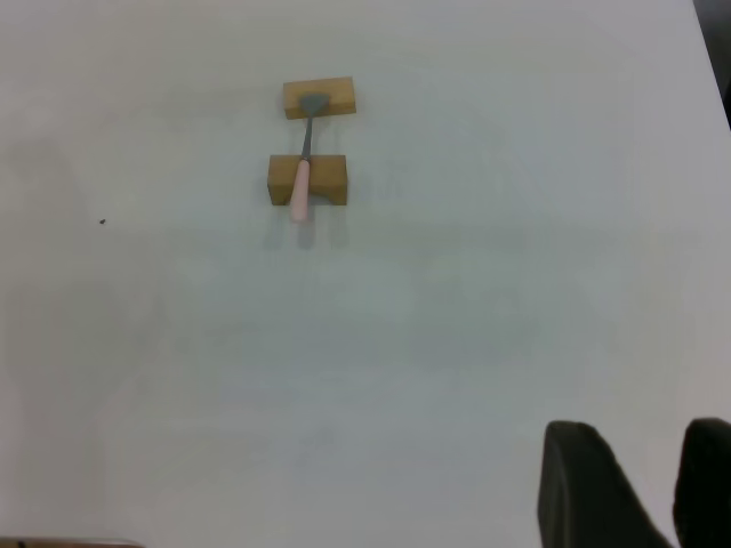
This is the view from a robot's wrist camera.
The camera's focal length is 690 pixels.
[request] the spot at 94,171 further from lens than the spot at 211,450
A) Yes
B) No
[reply] A) Yes
[request] Is it the spot at 420,449 or the spoon near 302,171 that's farther from the camera?
A) the spoon near 302,171
B) the spot at 420,449
[reply] A) the spoon near 302,171
[request] How much distance lies between the spoon near 302,171 and the spot at 420,449, point to point?
A) 28 in
B) 9 in
C) 50 in
D) 16 in
[reply] B) 9 in
[request] Looking at this photo, what's the depth of the spot at 632,290?
A) 21 in
B) 14 in
[reply] A) 21 in
[request] what depth is the spot at 163,104 at
A) 43 in
B) 76 in
C) 24 in
[reply] C) 24 in
[request] the depth at the spot at 608,63?
A) 16 in
B) 25 in
C) 11 in
D) 7 in
[reply] B) 25 in
[request] I want to know how far the spot at 538,167 is from the camera.
A) 38 in
B) 23 in
[reply] B) 23 in
